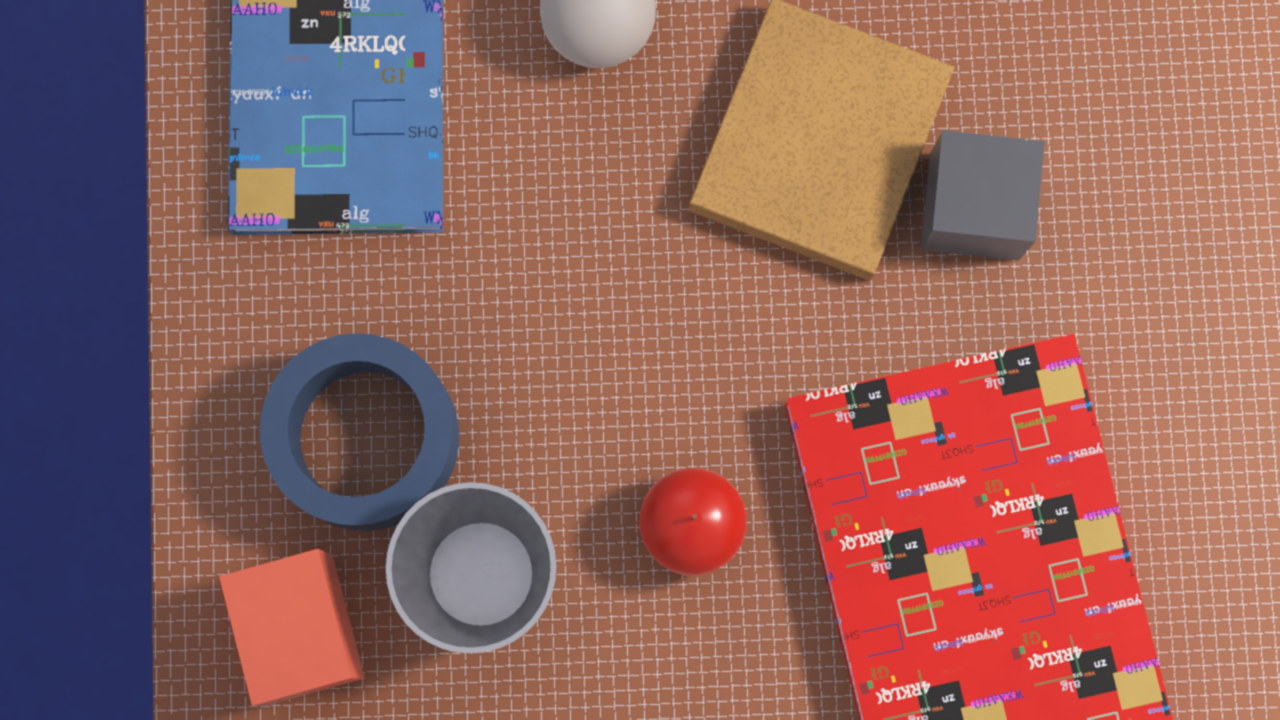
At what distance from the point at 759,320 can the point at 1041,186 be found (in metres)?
0.183

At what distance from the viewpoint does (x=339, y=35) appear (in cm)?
132.8

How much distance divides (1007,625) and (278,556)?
0.414m

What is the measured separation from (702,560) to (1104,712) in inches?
9.37

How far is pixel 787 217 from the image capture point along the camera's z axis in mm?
1305

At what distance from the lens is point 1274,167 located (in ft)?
4.372

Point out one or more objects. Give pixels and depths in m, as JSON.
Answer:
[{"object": "cup", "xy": [471, 567], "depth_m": 1.297}, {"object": "cube", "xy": [982, 195], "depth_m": 1.272}]

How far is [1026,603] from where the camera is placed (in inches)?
49.97

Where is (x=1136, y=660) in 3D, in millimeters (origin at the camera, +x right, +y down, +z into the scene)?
(275, 167, 1265)

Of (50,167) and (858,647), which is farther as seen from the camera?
(50,167)

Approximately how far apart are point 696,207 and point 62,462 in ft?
3.123

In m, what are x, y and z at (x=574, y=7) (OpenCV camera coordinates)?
(-0.037, -0.198, 1.282)

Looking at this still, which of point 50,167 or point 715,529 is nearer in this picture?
point 715,529

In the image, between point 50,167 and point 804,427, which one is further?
point 50,167

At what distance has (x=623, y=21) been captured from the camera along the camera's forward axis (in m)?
1.285

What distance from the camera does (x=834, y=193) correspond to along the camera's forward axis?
130.7 centimetres

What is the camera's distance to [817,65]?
1.318 meters

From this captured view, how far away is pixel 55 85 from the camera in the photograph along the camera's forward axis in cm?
211.3
